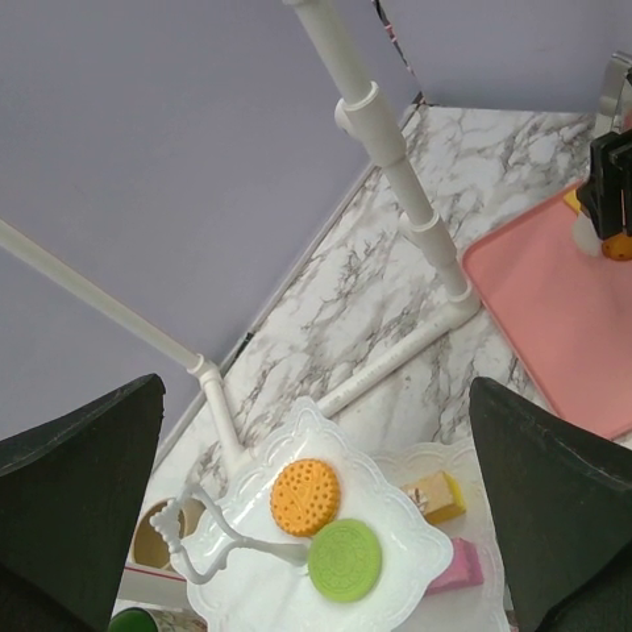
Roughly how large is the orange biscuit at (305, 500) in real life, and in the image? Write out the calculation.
Actual span ≈ 4.6 cm
Opposite edges: (305, 460), (305, 536)
Span in pixels = 536 - 460 = 76 px
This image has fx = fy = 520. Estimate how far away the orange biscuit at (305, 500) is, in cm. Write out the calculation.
Distance from the camera = focal length · actual span / span in pixels = 520 · 4.6 / 76 = 31.5 cm
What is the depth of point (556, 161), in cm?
70.7
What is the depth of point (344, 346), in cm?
72.4
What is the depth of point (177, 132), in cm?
67.3
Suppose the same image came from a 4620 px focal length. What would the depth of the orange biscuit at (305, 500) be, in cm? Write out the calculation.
Distance from the camera = focal length · actual span / span in pixels = 4620 · 4.6 / 76 = 279.6 cm
